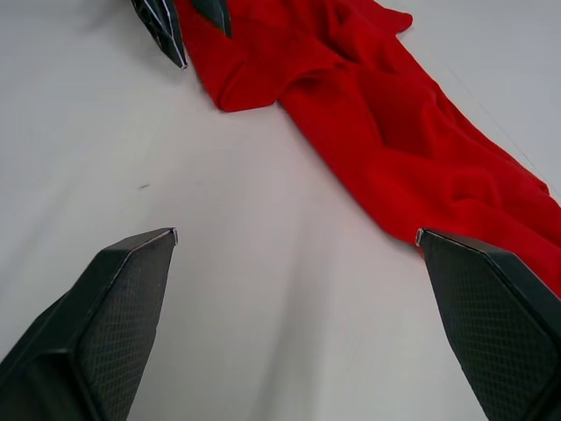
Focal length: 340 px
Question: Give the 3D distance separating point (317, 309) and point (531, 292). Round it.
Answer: 0.11 m

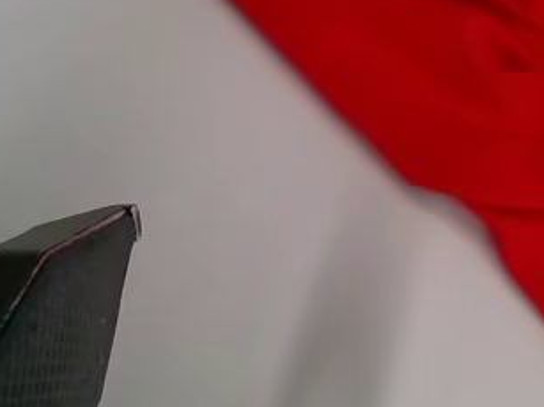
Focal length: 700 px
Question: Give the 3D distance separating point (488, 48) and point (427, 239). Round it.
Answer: 0.05 m

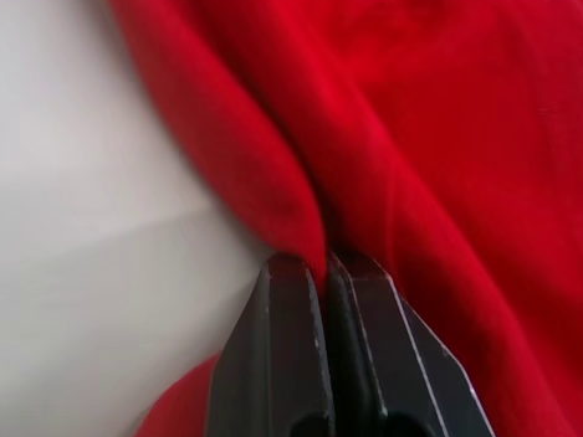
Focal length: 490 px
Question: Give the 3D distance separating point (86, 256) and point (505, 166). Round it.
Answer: 0.09 m

